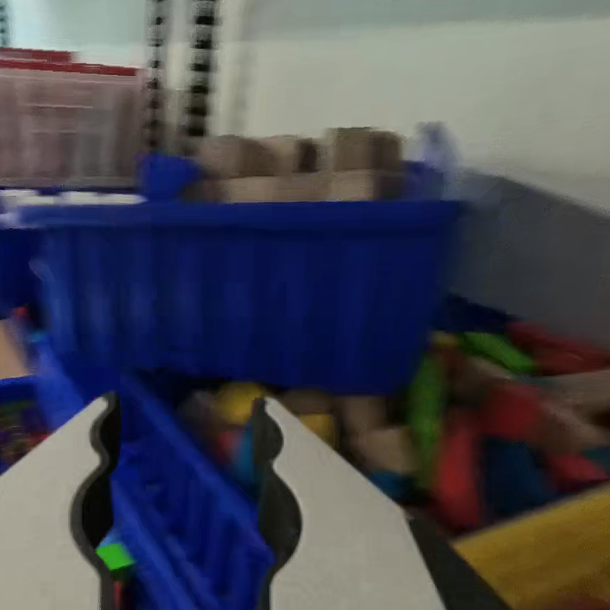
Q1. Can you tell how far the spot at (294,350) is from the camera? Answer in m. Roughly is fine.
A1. It's 0.33 meters away.

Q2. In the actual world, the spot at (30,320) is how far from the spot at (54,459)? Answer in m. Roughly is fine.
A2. ~0.72 meters

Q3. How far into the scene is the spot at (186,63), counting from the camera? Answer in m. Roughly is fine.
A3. Roughly 1.02 meters from the viewpoint.

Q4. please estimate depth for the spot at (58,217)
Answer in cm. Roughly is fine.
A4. 34 centimeters from the camera.

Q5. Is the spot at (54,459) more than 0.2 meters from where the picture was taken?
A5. Nope.

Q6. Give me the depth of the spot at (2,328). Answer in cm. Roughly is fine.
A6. The camera is 88 centimeters from the spot at (2,328).

